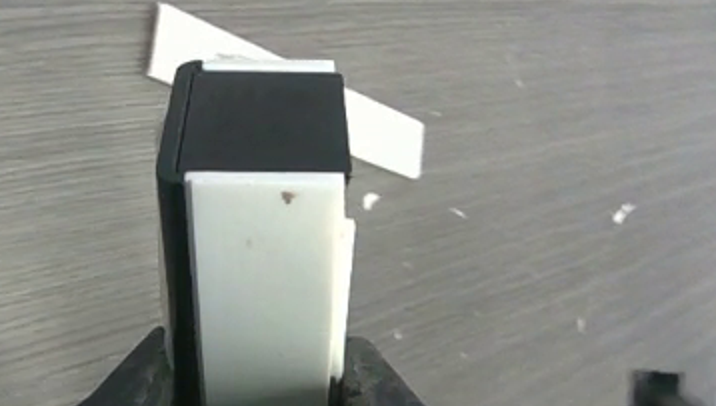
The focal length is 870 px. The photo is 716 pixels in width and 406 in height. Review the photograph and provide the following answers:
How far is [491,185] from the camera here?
0.462 m

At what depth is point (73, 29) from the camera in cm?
29.3

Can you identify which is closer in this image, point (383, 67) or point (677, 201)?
point (383, 67)

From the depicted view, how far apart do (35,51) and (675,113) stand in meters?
0.481

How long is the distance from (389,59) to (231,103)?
310mm

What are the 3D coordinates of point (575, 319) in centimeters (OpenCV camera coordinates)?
(12.2, 6.7, 50.7)

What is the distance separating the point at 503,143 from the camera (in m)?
0.475

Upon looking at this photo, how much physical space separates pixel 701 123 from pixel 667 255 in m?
0.119

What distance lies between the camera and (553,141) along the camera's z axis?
0.510m

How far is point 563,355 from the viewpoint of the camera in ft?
1.621

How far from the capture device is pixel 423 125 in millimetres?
424

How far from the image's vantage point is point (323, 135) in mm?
105

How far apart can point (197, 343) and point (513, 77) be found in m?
0.398

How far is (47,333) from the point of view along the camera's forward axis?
0.895 ft

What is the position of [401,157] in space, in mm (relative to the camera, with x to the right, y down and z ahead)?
(19, -21, 410)

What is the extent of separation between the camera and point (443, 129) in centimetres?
43.7

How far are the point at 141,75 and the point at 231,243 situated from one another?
223mm

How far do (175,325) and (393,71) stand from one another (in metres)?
0.315

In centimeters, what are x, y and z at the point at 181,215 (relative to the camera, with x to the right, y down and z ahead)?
(-2.1, 0.1, 10.2)
